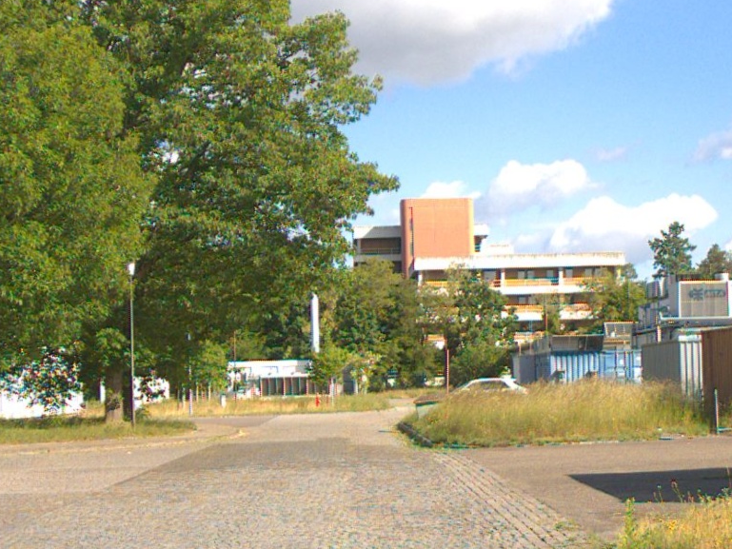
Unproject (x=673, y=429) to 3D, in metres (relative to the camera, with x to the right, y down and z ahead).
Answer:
(7.49, 3.60, 37.06)

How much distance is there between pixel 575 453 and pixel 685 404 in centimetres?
880

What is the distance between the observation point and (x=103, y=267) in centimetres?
4081

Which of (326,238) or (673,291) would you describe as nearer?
(326,238)

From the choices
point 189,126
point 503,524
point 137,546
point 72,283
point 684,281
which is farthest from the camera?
point 684,281

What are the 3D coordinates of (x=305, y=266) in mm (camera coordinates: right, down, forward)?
(-2178, -266, 55759)

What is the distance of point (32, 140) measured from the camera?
126 ft

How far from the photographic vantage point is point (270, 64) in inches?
1996

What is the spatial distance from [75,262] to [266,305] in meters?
15.2

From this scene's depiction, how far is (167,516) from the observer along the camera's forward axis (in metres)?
18.2

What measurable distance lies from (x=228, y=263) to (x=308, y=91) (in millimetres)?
7588

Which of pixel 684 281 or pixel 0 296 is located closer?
pixel 0 296

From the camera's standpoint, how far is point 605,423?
36.8 m

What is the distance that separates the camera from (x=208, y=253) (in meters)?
62.8

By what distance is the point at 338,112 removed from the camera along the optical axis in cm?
5290

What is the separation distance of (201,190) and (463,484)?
2973cm

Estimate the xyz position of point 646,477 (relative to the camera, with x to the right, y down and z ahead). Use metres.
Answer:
(4.19, 2.88, 22.71)

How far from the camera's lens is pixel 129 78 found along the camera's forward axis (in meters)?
50.3

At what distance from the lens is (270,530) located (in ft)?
51.9

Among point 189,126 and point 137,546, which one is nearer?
point 137,546

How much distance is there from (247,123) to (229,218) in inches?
122

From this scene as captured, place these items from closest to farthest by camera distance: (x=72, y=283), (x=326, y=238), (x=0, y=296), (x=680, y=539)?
(x=680, y=539) < (x=0, y=296) < (x=72, y=283) < (x=326, y=238)

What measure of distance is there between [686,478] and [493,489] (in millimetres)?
2868
